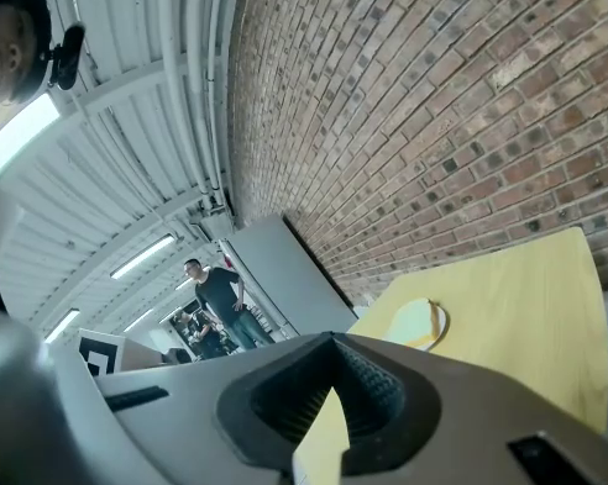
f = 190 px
Operator: Estimate how far the point at (472, 243) lies from the person @ (218, 294) in the physical scene. Round it.
Robot: Roughly 238 cm in a straight line.
Operator: Quick check: how far is the point at (396, 198) from the point at (457, 193)? Round it.
Robot: Close to 26 cm.
Operator: Find the distance between the person @ (218, 294) and the camera. Round it.
Robot: Looks like 213 cm.
Operator: Work out how far the point at (388, 199) is from the point at (316, 215). Round it.
Robot: They're about 64 cm apart.
Operator: Could you estimate how far the point at (187, 201) is from the camera? Round it.
Robot: Around 285 cm.
Operator: what is distance of the point at (396, 198) to the camera
Round it.
Robot: The camera is 73 cm from the point at (396, 198).
